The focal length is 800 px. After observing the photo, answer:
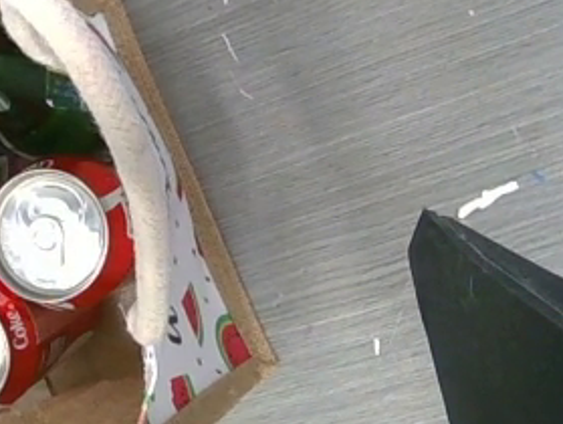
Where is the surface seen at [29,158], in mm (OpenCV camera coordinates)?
(-114, -24, 347)

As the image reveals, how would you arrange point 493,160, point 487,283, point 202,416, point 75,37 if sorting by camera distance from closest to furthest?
point 487,283, point 75,37, point 202,416, point 493,160

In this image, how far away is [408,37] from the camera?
15.73 inches

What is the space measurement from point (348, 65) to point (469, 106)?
62mm

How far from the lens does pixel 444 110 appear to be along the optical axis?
0.40 meters

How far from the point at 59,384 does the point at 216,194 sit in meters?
0.14

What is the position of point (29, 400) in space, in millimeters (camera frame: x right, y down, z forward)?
(-133, 99, 414)

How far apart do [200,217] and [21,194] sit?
0.12 metres

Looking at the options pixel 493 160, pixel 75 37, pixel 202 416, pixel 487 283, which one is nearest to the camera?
pixel 487 283

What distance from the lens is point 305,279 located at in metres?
0.42

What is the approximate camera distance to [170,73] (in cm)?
41.9

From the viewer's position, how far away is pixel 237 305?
41.8cm

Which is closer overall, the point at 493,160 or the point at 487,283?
the point at 487,283

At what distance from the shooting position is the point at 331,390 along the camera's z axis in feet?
1.37

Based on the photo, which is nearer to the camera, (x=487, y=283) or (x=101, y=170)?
(x=487, y=283)

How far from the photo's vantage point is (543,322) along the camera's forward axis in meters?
0.10

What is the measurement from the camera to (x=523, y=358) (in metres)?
0.10

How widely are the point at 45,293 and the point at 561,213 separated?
0.801 feet

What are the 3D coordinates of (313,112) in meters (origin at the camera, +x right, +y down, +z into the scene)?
(0.016, -0.052, 0.409)

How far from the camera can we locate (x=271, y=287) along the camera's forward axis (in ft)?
1.38

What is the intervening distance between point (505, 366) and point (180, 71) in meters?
0.33

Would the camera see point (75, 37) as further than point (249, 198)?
No

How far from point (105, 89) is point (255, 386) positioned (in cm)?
27.9
